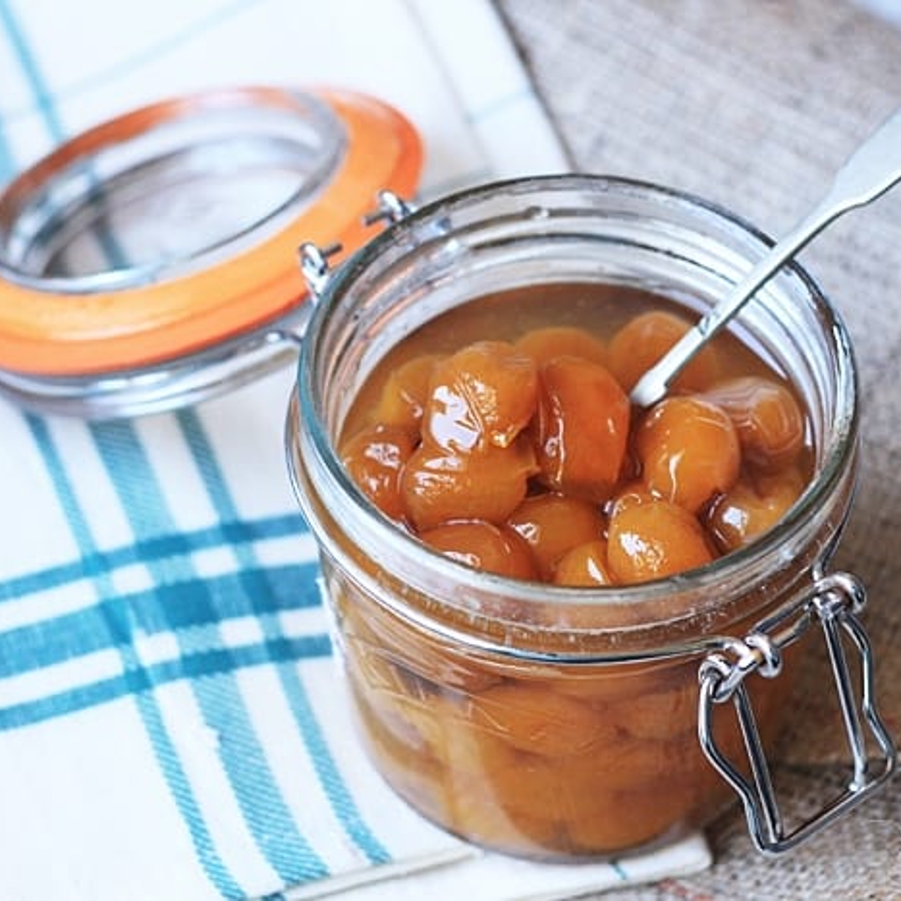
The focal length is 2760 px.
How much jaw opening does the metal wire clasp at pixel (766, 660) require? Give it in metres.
0.030 meters.
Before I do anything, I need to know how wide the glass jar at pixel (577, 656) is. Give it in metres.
0.089 meters.
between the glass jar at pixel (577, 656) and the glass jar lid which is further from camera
The glass jar lid.
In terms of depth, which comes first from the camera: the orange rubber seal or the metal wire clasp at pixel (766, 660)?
The metal wire clasp.
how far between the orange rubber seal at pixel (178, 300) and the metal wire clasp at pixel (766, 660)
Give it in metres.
0.156 meters.
